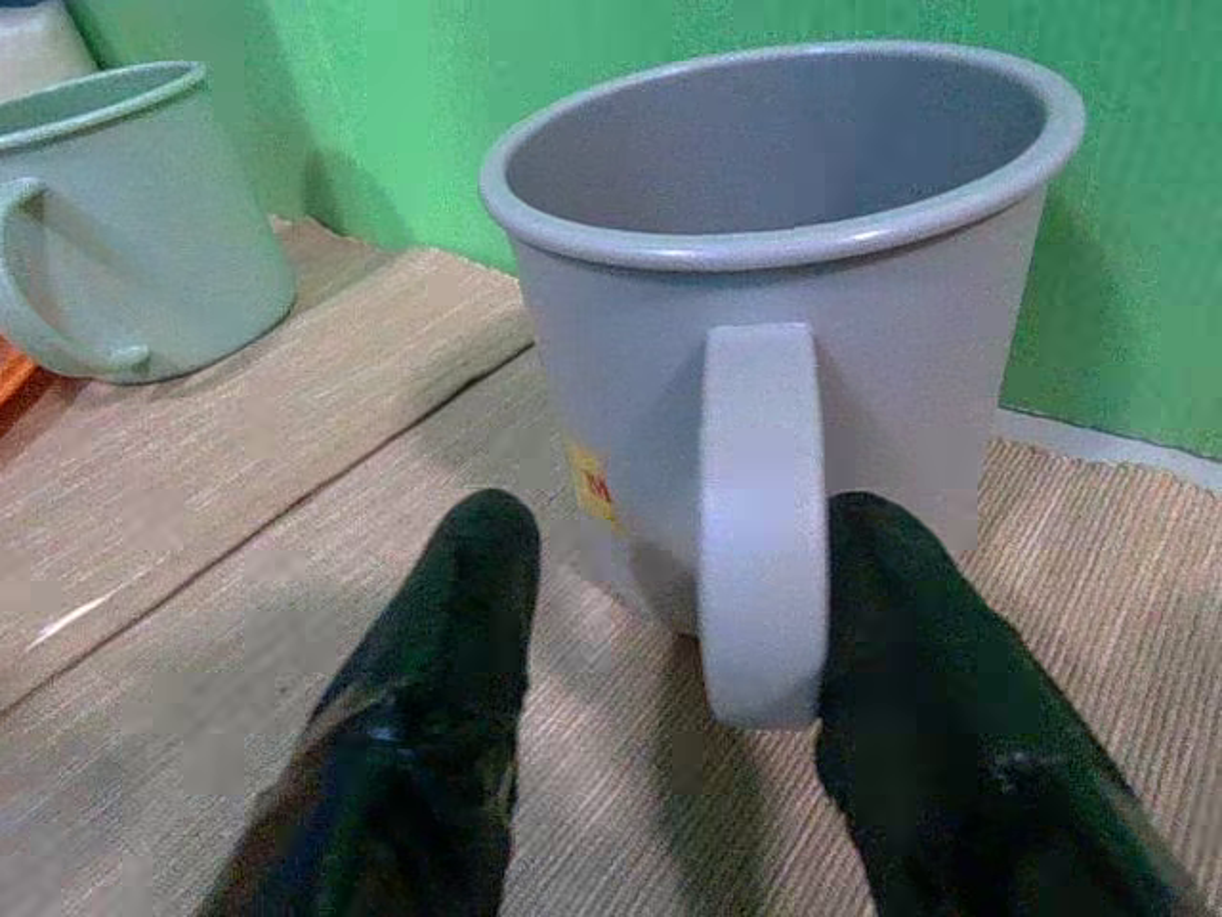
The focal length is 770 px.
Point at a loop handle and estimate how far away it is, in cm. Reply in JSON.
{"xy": [781, 344], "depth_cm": 9.3}
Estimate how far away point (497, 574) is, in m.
0.079
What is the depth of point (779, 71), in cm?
15.1
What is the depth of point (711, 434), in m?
0.081
